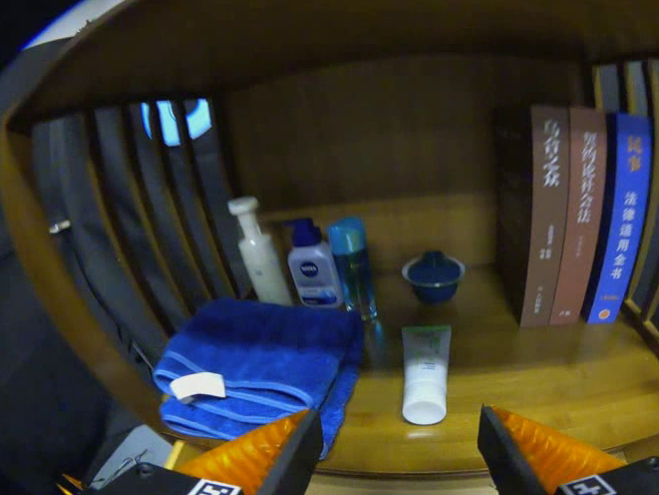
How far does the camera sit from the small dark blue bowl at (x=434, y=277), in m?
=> approximately 0.351 m
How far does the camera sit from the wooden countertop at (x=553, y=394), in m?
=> approximately 0.204 m
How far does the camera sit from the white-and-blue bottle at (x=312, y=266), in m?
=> approximately 0.391 m
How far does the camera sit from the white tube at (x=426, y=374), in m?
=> approximately 0.241 m
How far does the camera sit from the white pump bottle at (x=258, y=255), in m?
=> approximately 0.379 m
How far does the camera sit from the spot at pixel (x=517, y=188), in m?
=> approximately 0.288 m
